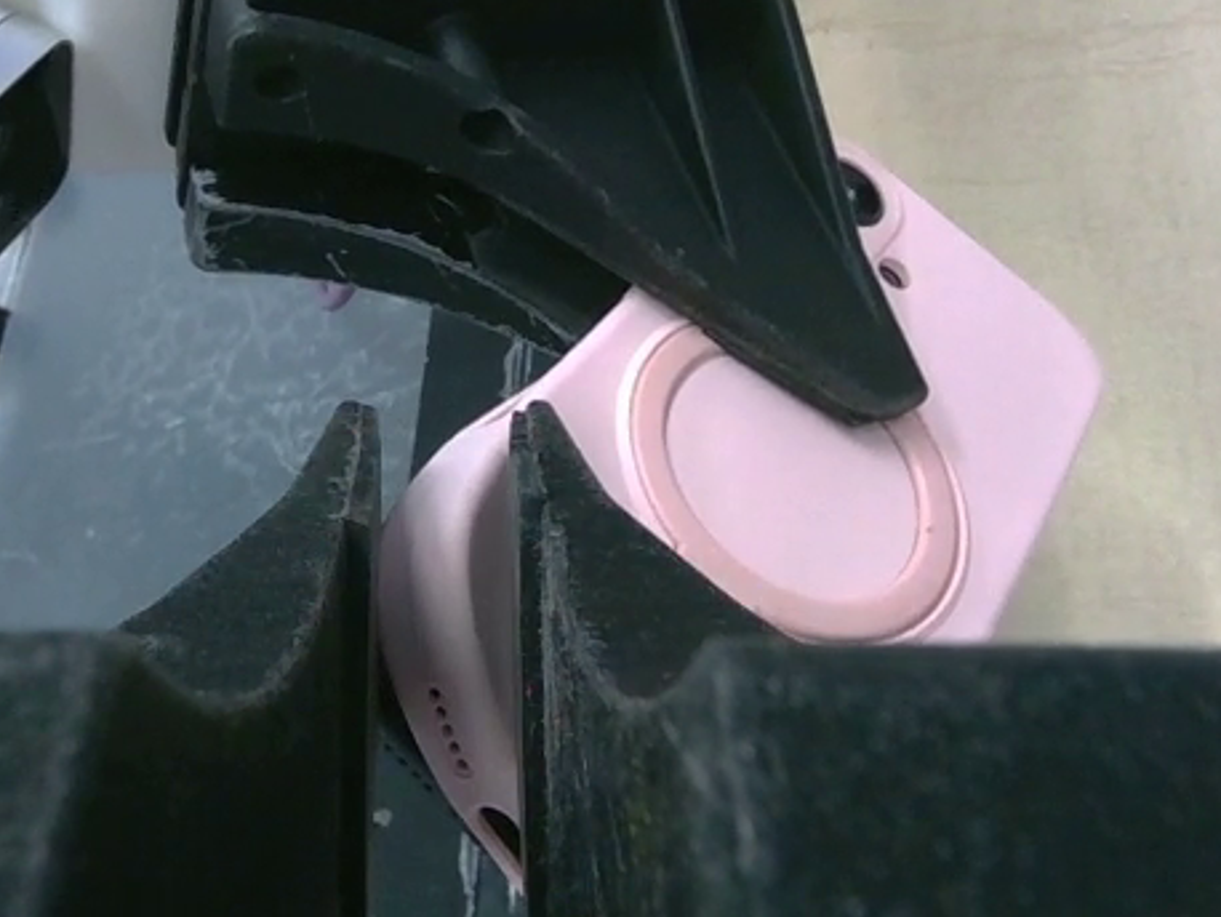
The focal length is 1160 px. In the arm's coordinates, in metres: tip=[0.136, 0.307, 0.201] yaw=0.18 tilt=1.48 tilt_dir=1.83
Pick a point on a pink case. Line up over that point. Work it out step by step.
Pink case: at (862, 526)
Going straight down, the gripper lands at: (1028, 679)
Offset right in the picture ≈ 0.022 m (measured in the arm's xy plane; from this camera angle, the point appears left of the landing spot)
Offset up in the picture ≈ -0.002 m
Picture right, in the arm's axes = (cos(yaw), sin(yaw)) = (cos(0.18), sin(0.18)) = (0.984, 0.179)
Picture up, in the arm's axes = (-sin(yaw), cos(yaw)) = (-0.179, 0.984)
Move = offset right × picture right + offset up × picture up = 0.022 × (0.984, 0.179) + (-0.002) × (-0.179, 0.984) = (0.022, 0.002) m
New position = tip + move = (0.136, 0.307) + (0.022, 0.002) = (0.158, 0.309) m
Distance to move = √(0.022² + 0.002²) = 0.022 m
Lined up to begin with (within 0.02 m)? 0.022 ≥ 0.02, so no
